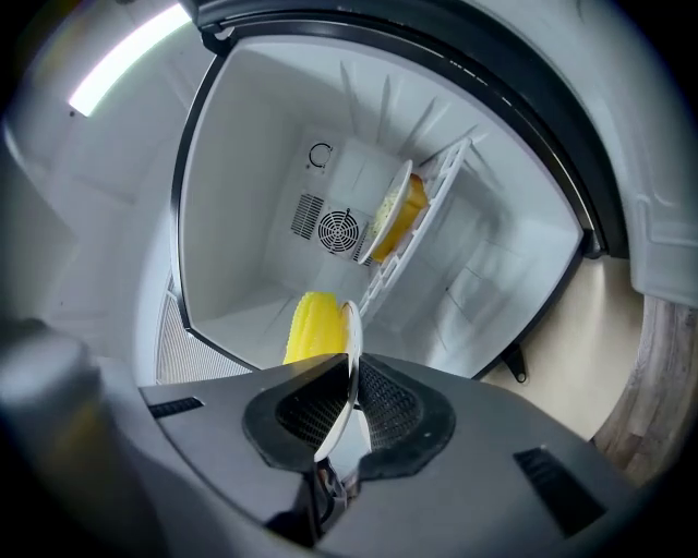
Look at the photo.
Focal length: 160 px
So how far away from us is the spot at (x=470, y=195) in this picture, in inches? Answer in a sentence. The range from the camera to the spot at (x=470, y=195) is 8.5 in.
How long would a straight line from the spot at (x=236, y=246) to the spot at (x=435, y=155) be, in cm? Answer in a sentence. Measured point to point, the spot at (x=236, y=246) and the spot at (x=435, y=155) are 31.5 cm apart.
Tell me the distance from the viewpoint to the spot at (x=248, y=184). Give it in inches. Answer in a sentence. Relative to the camera, the spot at (x=248, y=184) sits at a depth of 7.6 in.
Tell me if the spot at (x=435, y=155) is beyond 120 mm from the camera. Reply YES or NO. YES
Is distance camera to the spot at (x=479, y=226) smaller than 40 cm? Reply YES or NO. YES
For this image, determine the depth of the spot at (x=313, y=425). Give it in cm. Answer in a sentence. The depth of the spot at (x=313, y=425) is 7.0 cm.
